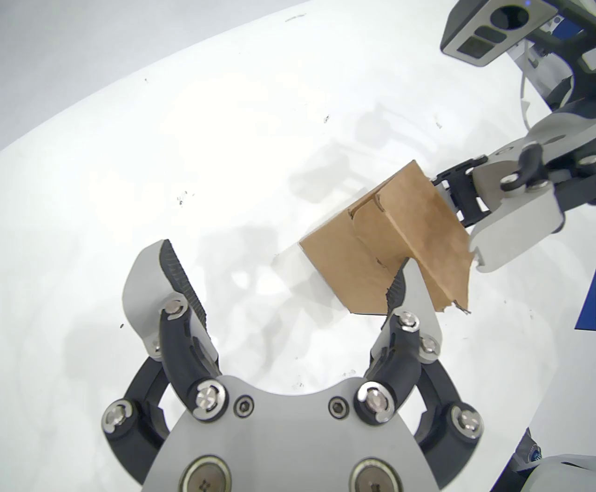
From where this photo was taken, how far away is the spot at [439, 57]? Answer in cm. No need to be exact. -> The spot at [439, 57] sits about 31 centimeters away.
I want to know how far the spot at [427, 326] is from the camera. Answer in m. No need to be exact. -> Roughly 0.09 meters from the viewpoint.
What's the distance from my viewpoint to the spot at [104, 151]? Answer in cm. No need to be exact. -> The camera is 19 centimeters from the spot at [104, 151].
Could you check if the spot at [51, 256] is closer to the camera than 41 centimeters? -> yep
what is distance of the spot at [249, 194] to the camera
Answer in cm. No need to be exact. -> About 21 centimeters.
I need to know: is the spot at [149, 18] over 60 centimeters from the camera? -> yep
